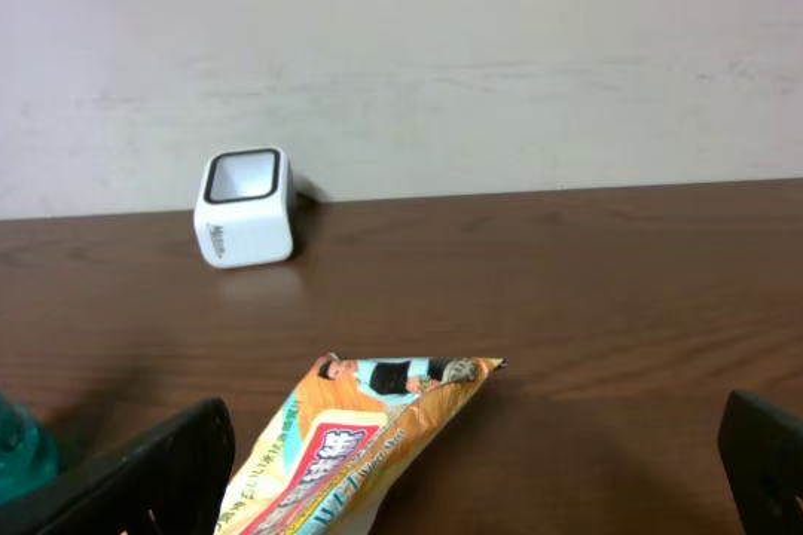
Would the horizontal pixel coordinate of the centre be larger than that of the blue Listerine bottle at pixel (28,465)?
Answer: yes
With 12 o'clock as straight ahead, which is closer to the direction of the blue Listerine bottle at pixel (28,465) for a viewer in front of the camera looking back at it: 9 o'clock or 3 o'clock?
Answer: 3 o'clock
